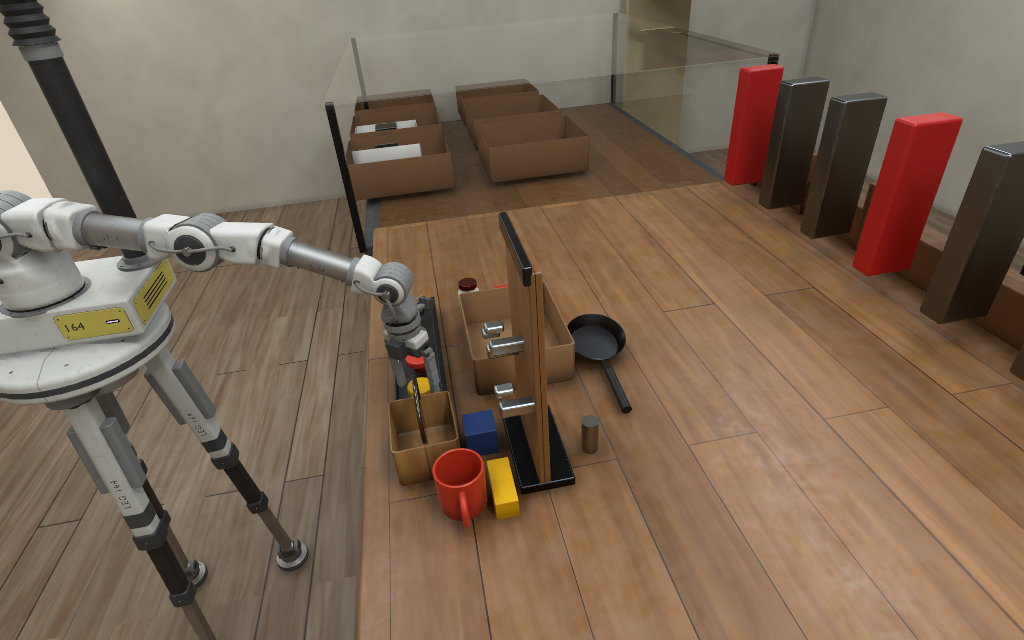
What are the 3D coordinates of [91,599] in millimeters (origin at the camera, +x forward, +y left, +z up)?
(1747, 1291, -858)

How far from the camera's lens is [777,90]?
179.1 centimetres

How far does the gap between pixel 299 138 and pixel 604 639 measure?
4235mm

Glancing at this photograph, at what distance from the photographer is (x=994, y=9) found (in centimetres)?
309.9

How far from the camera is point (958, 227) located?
1135 mm

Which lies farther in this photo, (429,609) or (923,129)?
(923,129)

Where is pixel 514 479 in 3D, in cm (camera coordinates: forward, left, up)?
(103.5, -0.5, -29.0)

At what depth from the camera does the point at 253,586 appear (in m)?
1.748

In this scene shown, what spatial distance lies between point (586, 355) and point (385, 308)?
1.647 feet

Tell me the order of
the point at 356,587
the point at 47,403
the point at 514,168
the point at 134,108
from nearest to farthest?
the point at 47,403, the point at 356,587, the point at 514,168, the point at 134,108

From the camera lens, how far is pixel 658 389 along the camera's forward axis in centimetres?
121.2

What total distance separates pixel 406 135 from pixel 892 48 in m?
3.271

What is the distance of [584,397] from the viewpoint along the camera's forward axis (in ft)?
3.959

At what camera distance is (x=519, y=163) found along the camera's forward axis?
9.419 feet

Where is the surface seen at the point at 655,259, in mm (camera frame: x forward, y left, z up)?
(1694, -427, 180)

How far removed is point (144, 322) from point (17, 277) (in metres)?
0.206

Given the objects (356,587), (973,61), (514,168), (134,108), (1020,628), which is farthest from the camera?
(134,108)

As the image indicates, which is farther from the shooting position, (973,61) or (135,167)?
(135,167)

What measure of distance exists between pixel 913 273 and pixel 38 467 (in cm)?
308.1

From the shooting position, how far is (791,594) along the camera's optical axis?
82.4 cm

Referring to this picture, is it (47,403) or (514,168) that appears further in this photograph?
(514,168)

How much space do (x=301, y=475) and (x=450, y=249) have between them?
1029 millimetres

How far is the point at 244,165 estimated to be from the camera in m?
4.256
